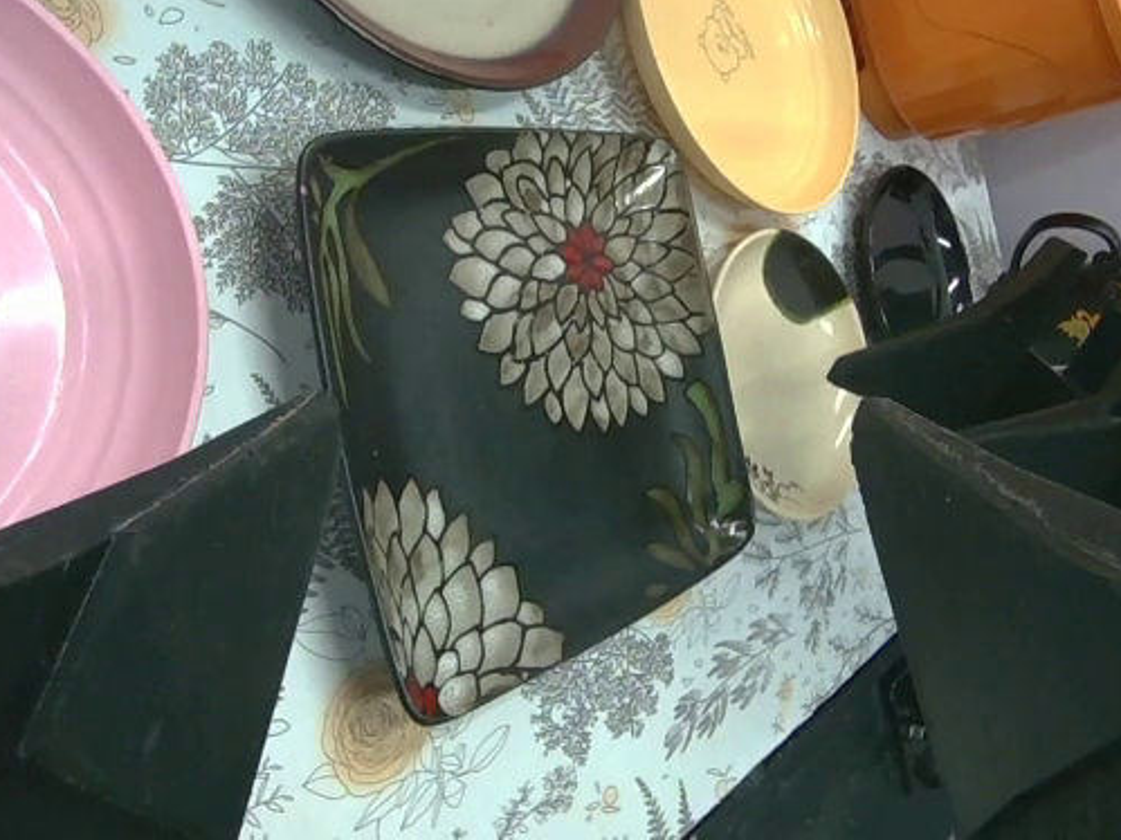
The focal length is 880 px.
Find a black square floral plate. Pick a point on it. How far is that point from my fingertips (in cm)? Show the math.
Where the fingertips would meet: at (594, 416), depth ≈ 14.9 cm
Black square floral plate: at (531, 414), depth ≈ 33.9 cm
Ahead = object depth - fingertip depth = 33.9 - 14.9 = 19.0 cm
Right of the fingertips ≈ -2.6 cm
Down from the fingertips ≈ 2.2 cm
Distance = √(ahead² + right² + down²) = √(19.0² + (-2.6)² + 2.2²) = 19.3 cm
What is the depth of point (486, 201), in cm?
33.4
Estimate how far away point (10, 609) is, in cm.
6.8
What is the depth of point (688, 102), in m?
0.448
